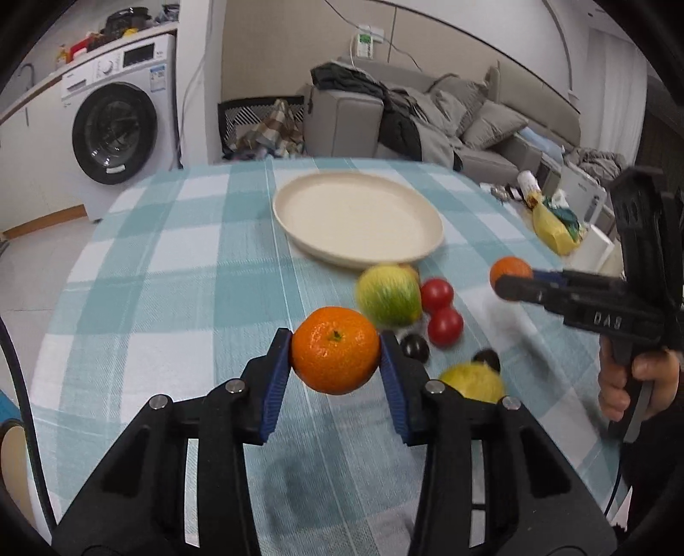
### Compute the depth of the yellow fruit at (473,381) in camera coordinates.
Around 15.7 cm.

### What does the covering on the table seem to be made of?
It seems to be made of fabric.

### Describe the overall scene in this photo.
A gripper is in use at a table with a checked cloth, where a pale plate and several colorful fruits are laid out. Another gripper is held by a hand at the right. Behind the table is a home interior with a sofa and a front-loading appliance.

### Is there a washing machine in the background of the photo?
Yes, there is.

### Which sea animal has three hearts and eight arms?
The octopus has three hearts and eight arms.

